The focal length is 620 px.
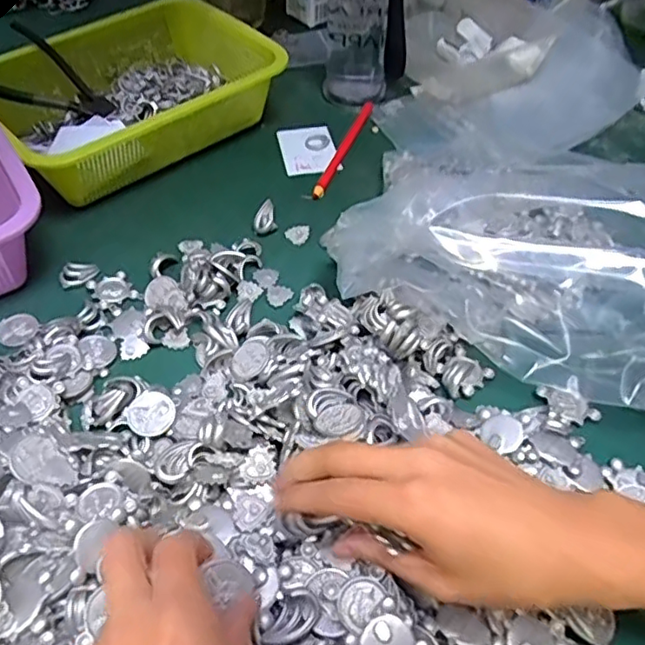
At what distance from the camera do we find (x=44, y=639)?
28.8 cm

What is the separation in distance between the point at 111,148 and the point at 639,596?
482 mm

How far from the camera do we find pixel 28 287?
47.1 cm

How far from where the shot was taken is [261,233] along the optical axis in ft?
1.697

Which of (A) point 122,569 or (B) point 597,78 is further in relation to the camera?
(B) point 597,78

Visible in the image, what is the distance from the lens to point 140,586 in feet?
0.762

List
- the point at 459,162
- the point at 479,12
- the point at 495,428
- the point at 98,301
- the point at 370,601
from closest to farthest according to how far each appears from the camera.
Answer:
the point at 370,601, the point at 495,428, the point at 98,301, the point at 459,162, the point at 479,12

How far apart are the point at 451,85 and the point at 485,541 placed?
0.513 m

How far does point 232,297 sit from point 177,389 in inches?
3.53

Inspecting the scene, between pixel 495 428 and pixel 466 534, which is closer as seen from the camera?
pixel 466 534

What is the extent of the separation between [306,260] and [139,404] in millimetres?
185

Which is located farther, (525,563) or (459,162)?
(459,162)

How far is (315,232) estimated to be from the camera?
0.517 meters

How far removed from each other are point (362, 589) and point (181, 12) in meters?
0.599

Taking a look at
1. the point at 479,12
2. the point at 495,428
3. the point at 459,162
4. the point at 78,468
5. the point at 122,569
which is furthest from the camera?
the point at 479,12

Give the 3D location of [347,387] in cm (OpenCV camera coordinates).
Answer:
(1.6, 4.2, 40.2)

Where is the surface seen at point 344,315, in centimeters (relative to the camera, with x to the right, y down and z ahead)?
(1.5, -0.5, 43.7)

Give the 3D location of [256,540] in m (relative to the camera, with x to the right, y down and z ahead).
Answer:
(-0.033, 0.108, 0.310)

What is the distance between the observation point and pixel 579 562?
0.848 feet

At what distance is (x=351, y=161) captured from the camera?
0.588 metres

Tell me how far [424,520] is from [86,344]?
27.9 cm

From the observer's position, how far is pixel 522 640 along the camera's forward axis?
31.1 cm

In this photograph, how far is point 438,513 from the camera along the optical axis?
10.22 inches
